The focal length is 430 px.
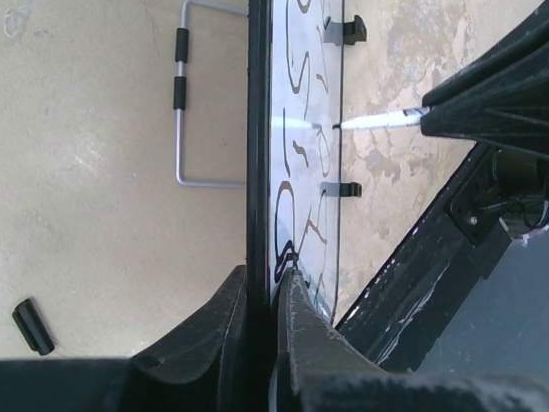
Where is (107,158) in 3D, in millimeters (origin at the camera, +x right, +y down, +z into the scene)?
(-128, -36, 334)

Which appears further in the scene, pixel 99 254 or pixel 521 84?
pixel 99 254

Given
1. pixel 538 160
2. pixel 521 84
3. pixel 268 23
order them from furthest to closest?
pixel 538 160
pixel 521 84
pixel 268 23

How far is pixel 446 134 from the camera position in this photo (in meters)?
0.242

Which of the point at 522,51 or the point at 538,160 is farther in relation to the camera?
the point at 538,160

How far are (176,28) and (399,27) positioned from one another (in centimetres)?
23.6

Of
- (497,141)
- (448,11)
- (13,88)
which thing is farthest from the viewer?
(448,11)

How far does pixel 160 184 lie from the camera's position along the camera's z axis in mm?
351

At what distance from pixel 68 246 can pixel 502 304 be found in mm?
487

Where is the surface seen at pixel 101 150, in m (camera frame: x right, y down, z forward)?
(-0.132, -0.042, 0.332)

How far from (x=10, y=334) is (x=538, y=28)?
1.238 ft

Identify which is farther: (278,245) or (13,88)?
(13,88)

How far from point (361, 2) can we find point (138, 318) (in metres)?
0.363

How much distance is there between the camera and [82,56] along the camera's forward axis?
32.4 centimetres

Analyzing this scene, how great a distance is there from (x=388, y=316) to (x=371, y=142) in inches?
7.21

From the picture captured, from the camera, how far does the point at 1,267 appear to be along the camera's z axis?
0.308 meters

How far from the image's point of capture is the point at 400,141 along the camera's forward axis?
1.489 feet

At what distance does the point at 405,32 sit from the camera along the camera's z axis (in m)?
0.451

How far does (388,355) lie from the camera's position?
449 mm

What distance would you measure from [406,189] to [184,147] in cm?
24.2

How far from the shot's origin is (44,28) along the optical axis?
314mm

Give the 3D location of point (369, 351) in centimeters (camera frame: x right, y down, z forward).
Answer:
(9.9, 15.0, 43.9)

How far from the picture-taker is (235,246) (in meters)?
0.380
